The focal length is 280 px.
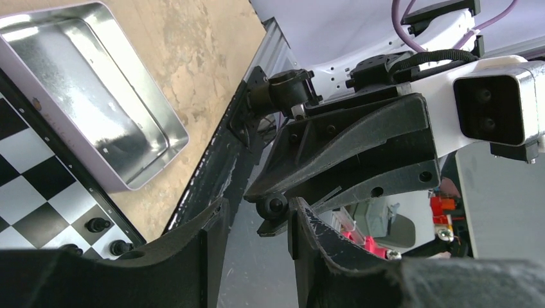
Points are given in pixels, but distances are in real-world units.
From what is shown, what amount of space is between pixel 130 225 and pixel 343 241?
0.314 metres

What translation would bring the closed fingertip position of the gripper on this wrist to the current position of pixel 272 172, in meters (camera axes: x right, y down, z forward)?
(0.005, -0.014, 0.032)

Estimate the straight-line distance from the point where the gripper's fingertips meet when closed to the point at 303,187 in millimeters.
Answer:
50

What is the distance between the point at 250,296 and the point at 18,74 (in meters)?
0.459

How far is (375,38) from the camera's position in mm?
717

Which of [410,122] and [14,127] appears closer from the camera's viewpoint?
[410,122]

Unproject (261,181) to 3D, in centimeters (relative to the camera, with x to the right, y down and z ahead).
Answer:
(-0.9, 1.6, 17.5)

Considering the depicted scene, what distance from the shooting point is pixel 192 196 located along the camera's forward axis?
428 millimetres

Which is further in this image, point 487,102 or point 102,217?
point 102,217

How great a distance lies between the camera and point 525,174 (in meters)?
2.497

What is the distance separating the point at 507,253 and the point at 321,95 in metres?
2.783

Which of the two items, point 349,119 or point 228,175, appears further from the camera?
point 228,175

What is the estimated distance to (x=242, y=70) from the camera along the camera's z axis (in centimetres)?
59.4

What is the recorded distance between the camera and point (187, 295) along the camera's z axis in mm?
72

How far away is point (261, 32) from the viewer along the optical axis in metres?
0.691

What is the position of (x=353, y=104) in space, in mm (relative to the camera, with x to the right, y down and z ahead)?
(56, -38, 201)

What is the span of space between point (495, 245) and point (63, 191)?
3.091 m

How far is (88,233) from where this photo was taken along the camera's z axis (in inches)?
11.32

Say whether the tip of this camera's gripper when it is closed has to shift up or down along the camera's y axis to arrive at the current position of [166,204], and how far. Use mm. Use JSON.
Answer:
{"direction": "down", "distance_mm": 43}

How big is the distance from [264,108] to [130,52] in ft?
0.904

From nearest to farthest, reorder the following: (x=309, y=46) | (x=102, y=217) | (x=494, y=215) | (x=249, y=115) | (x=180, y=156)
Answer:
1. (x=102, y=217)
2. (x=180, y=156)
3. (x=249, y=115)
4. (x=309, y=46)
5. (x=494, y=215)

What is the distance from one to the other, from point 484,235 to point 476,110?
9.760 ft

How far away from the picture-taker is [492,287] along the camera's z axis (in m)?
0.031

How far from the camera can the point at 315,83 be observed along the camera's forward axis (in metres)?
0.497

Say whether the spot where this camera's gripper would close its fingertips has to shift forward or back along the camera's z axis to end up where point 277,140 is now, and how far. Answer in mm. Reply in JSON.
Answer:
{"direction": "forward", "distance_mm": 61}

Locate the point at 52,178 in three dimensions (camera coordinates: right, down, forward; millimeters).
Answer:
(-220, 21, 268)

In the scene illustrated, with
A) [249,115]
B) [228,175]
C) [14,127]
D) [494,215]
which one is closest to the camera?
[14,127]
